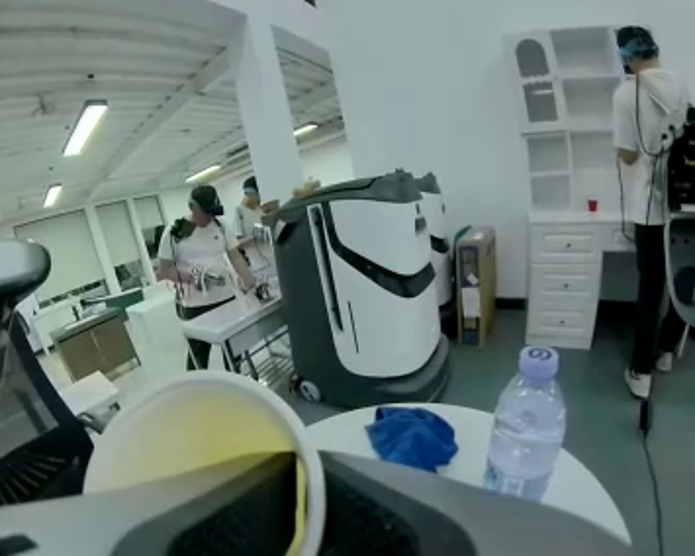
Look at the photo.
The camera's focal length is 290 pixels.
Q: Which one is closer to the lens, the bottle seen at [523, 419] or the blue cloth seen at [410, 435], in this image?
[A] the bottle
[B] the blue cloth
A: [A]
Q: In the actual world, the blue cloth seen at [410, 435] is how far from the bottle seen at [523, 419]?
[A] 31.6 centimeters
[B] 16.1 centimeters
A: [B]
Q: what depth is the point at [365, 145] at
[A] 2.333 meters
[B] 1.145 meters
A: [A]
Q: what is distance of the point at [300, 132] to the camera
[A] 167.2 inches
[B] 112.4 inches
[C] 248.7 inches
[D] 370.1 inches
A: [A]
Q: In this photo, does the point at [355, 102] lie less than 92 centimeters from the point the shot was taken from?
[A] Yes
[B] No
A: [B]
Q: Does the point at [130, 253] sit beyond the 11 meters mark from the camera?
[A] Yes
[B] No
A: [B]
